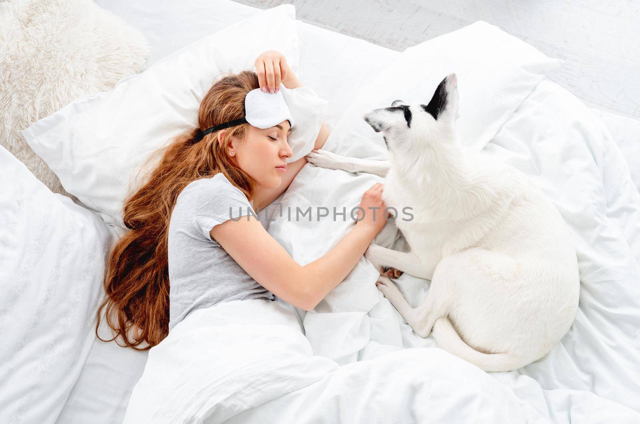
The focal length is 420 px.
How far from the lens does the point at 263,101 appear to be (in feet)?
4.46

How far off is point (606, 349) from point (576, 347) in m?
0.07

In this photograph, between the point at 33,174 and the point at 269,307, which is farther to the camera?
the point at 33,174

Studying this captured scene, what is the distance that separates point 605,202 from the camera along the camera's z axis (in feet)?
4.38

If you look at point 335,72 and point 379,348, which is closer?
point 379,348

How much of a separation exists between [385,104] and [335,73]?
360 mm

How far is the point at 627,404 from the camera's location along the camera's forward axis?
106 cm

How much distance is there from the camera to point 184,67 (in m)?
1.60

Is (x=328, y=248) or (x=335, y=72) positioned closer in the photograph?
(x=328, y=248)

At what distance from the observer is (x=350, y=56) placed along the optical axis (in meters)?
1.79

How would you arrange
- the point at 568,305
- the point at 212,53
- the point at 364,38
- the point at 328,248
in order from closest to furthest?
the point at 568,305
the point at 328,248
the point at 212,53
the point at 364,38

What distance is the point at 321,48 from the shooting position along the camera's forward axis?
1.82m

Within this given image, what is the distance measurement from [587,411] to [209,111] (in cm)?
138

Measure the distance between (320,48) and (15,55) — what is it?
113 centimetres

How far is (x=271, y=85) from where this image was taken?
4.57 feet

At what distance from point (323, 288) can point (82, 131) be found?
101 centimetres

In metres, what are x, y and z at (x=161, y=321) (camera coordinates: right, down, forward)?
(-0.51, 0.35, 1.35)

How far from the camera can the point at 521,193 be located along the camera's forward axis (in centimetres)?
120

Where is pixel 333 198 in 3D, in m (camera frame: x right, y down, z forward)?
(0.05, -0.05, 1.43)

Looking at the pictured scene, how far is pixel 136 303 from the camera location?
137 centimetres

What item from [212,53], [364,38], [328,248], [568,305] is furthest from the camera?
[364,38]

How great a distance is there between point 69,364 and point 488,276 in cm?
122

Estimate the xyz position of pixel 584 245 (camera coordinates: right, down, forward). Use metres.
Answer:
(0.79, 0.10, 1.26)
